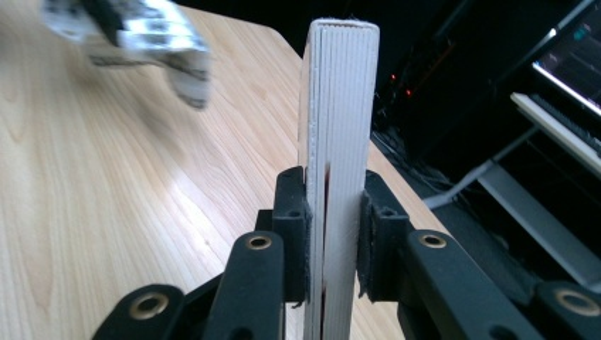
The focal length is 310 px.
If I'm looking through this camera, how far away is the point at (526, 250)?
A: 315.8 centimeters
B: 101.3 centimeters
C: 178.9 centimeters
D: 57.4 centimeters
C
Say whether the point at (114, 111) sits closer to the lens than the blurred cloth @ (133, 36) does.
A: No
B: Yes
A
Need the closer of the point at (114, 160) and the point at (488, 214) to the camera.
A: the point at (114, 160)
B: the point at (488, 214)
A
